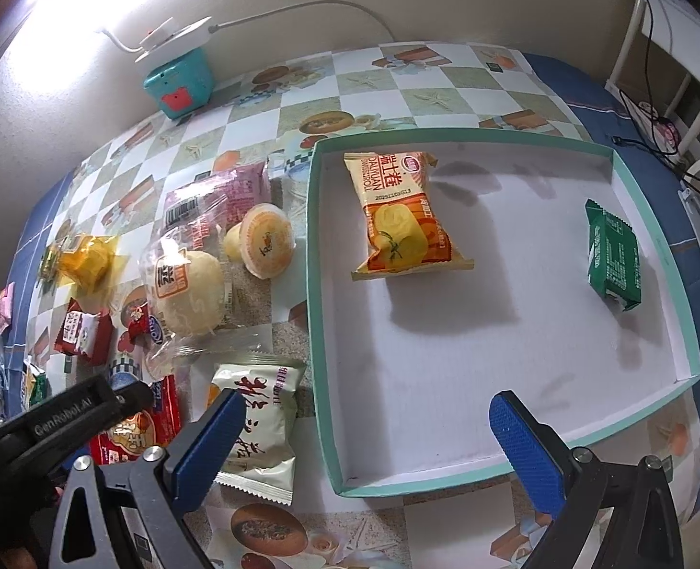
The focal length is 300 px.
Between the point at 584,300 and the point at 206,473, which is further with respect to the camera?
the point at 584,300

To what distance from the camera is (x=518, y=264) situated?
6.89 inches

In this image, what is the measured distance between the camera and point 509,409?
0.275 ft

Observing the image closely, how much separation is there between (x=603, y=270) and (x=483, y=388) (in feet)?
0.38

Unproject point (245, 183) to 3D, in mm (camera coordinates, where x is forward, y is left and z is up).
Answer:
(197, 76, 74)

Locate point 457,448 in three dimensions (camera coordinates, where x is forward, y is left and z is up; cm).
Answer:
(13.8, -5.9, -9.1)

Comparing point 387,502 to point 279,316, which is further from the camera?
point 279,316

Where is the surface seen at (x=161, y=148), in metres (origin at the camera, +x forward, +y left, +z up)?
(0.296, 0.246, 0.180)

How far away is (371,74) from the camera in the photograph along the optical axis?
0.952 feet

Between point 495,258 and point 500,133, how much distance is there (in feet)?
0.36

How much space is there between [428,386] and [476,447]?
47mm

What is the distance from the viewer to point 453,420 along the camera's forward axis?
0.14 meters

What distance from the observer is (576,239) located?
177mm

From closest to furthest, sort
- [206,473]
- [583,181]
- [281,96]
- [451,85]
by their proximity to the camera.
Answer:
[206,473], [583,181], [451,85], [281,96]

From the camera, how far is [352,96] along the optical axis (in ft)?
0.89

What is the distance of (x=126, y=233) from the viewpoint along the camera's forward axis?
0.796ft

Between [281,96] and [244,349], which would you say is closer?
[244,349]

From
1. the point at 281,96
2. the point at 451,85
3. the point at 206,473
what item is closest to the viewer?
the point at 206,473

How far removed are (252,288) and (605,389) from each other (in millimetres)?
255

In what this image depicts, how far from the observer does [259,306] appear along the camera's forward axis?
0.19 meters

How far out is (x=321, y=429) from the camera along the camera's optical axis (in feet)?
0.42

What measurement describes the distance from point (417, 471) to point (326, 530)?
67 millimetres

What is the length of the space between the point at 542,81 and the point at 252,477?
0.52 meters
